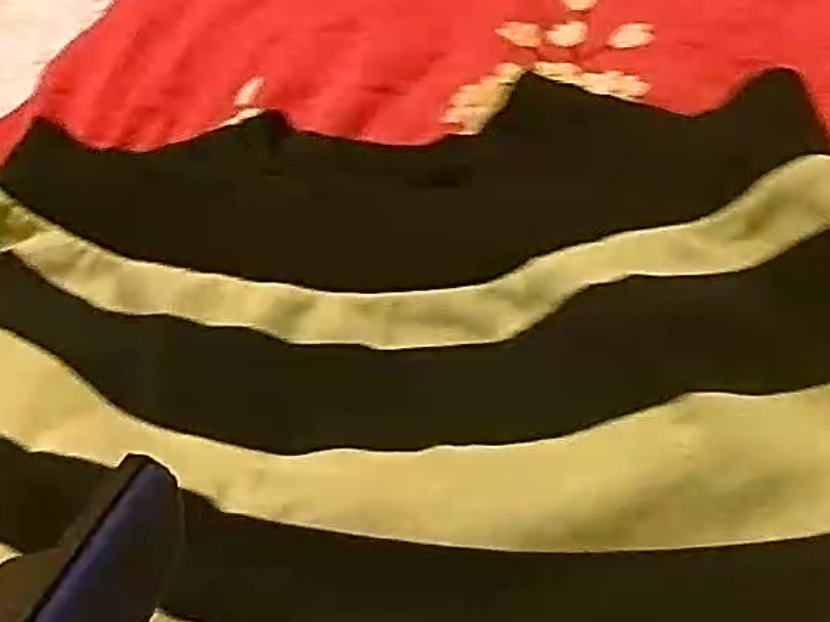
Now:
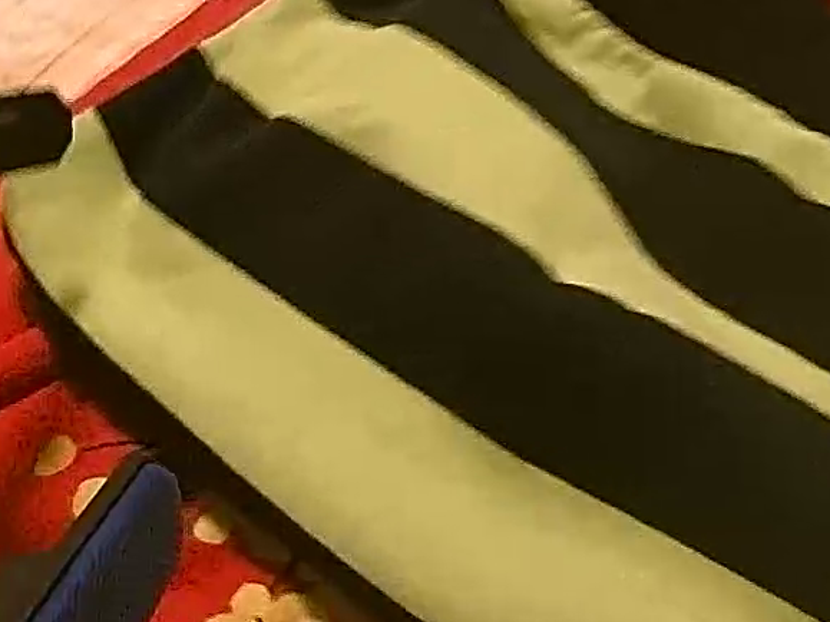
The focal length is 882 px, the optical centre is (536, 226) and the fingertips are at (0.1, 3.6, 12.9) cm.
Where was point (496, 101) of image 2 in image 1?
[8, 340]
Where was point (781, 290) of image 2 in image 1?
[199, 399]
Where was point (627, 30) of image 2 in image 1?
[102, 246]
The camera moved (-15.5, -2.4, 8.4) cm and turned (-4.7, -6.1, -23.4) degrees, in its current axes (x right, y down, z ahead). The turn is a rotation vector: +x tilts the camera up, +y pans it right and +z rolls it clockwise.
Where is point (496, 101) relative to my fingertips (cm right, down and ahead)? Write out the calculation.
Match in image 1: (8, 340)
Lens distortion: too large to triangulate
Depth by eye: about 22.5 cm
Right of the camera = (x - centre x) * depth / focal length = (496 - 536) * 22.5 / 882 = -1.0 cm
Down from the camera = (y - centre y) * depth / focal length = (101 - 226) * 22.5 / 882 = -3.2 cm
From the fingertips = (right, down, depth) - fingertips = (-1.0, -3.2, 22.5) - (0.1, 3.6, 12.9) = (-1.1, -6.8, 9.6) cm
Between the fingers? no
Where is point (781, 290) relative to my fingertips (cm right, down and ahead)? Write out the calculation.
Match in image 1: (199, 399)
Lens distortion: too large to triangulate
Depth by eye: about 21.1 cm
Right of the camera: about 6.1 cm
Down from the camera: about 1.6 cm
From the fingertips = (right, down, depth) - fingertips = (6.1, 1.6, 21.1) - (0.1, 3.6, 12.9) = (6.0, -2.0, 8.2) cm
Between the fingers? no
